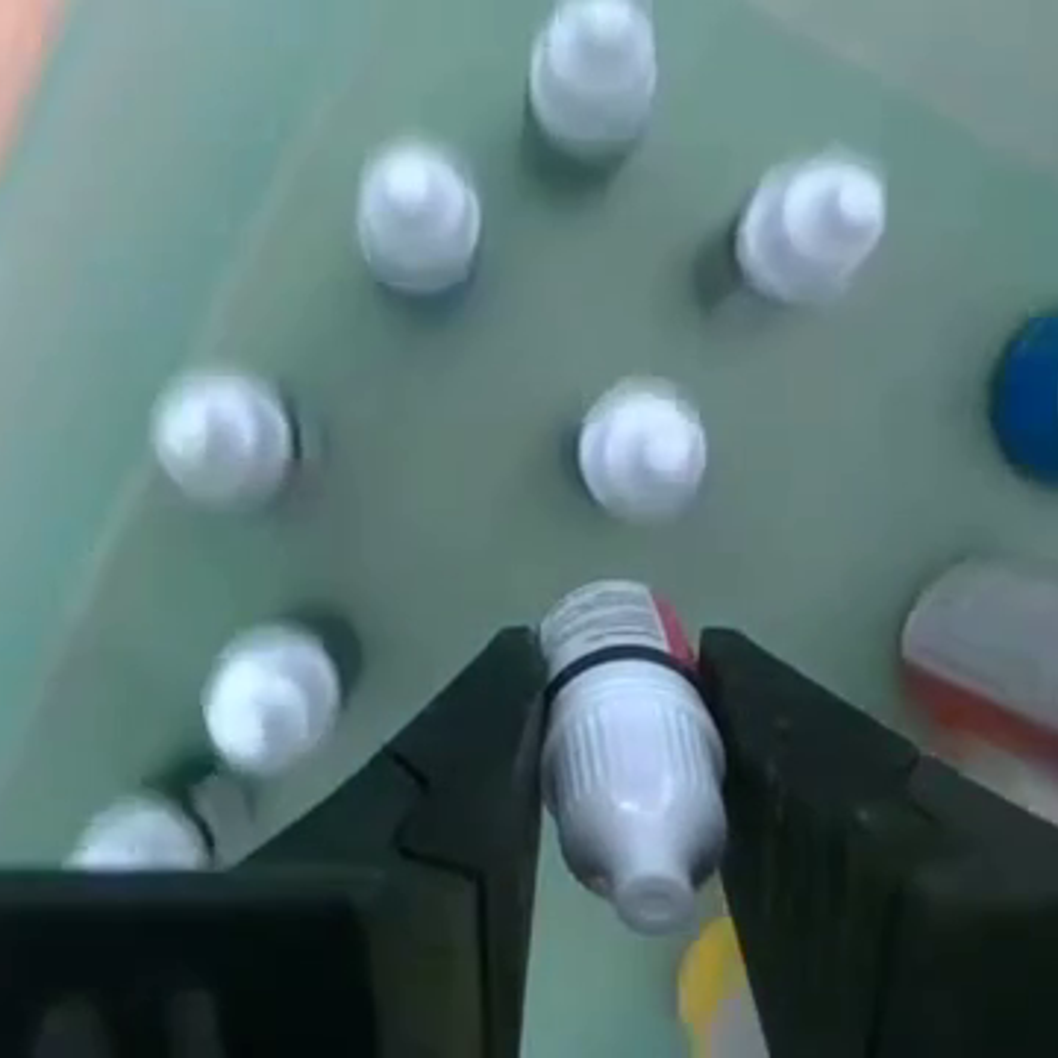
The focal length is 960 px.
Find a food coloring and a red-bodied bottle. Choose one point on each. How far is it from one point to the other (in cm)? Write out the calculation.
Food coloring: at (645, 451), depth: about 12.9 cm
Red-bodied bottle: at (621, 745), depth: about 8.4 cm
Difference in the image plane: about 3.1 cm
Depth difference = 12.9 - 8.4 = 4.5 cm
Total distance = sqrt(difference in the image plane^2 + depth difference^2) = sqrt(3.1^2 + 4.5^2) = 5.5 cm
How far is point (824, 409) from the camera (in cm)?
17.1
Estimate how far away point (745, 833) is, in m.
0.084
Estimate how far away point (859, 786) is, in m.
0.068
